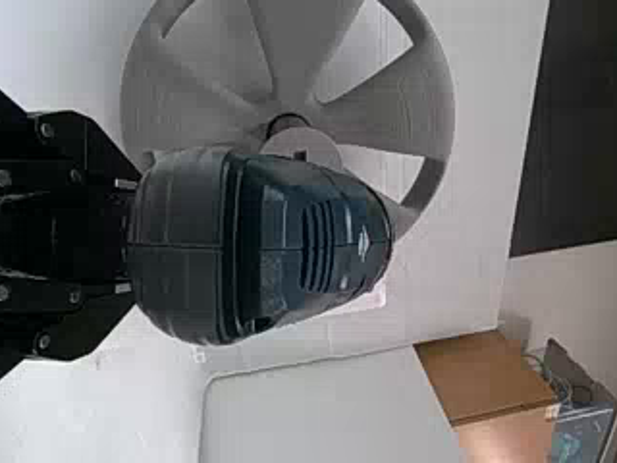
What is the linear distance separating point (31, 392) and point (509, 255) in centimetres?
132.2

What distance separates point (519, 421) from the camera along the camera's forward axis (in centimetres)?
115.8

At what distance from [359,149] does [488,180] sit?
0.84m

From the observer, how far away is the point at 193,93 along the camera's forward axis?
0.34 meters

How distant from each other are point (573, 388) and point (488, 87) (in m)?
1.02

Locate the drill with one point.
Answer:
(290,247)

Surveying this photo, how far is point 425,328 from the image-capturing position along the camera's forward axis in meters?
1.33

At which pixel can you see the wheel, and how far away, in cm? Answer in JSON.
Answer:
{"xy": [396, 103], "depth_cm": 33.9}

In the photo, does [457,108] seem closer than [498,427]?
Yes

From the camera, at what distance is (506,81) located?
3.374 ft

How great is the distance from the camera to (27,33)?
35.4 centimetres

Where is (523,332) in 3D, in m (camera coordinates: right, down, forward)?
(0.815, 0.384, 1.560)

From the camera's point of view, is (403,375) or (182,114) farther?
(403,375)

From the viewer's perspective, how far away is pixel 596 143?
3.952 feet

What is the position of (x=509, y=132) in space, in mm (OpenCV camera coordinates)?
(531, -261, 1088)

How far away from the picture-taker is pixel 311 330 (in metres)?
1.24

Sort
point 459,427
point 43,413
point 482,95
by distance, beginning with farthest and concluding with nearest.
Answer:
point 459,427 > point 482,95 > point 43,413

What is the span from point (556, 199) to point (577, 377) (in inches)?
23.42

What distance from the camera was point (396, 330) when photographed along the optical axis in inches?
51.40
